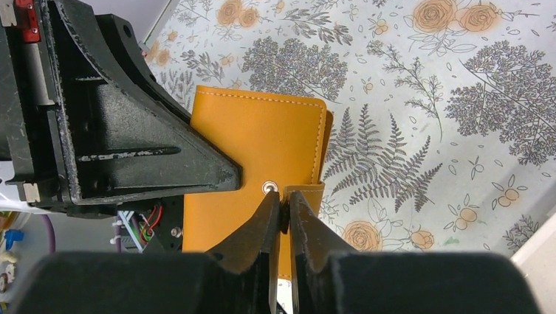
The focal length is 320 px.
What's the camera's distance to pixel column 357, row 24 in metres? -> Approximately 0.354 m.
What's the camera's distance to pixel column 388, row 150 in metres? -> Approximately 0.312 m.
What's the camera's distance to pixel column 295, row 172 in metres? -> Approximately 0.172 m.
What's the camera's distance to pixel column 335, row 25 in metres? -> Approximately 0.368 m.
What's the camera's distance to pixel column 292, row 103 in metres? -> Approximately 0.166 m.
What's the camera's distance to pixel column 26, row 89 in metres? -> Approximately 0.150 m.
